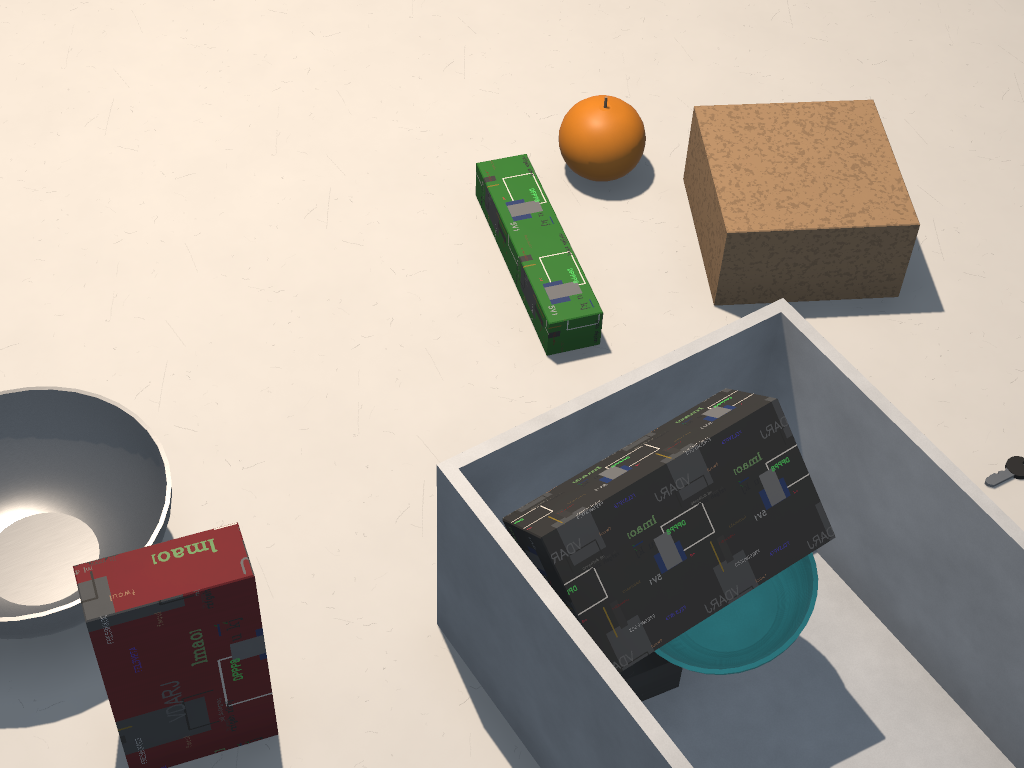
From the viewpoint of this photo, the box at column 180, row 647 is 0.92 m away.
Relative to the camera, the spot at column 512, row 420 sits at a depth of 1.20 m.
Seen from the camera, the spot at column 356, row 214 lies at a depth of 1.34 m.
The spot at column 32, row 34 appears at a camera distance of 1.48 m.
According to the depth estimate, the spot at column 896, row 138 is 1.42 m from the camera.
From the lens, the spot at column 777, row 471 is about 0.95 m away.
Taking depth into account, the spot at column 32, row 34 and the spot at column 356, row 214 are 0.38 m apart.
